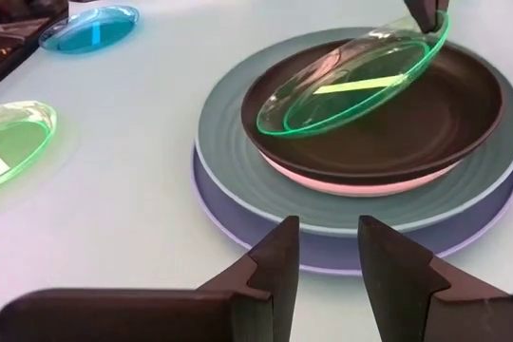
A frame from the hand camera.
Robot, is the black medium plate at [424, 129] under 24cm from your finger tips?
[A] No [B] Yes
[B]
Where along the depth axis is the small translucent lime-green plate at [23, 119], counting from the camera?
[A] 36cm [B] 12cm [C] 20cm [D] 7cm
[A]
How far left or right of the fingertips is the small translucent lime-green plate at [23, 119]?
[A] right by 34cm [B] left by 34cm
[B]
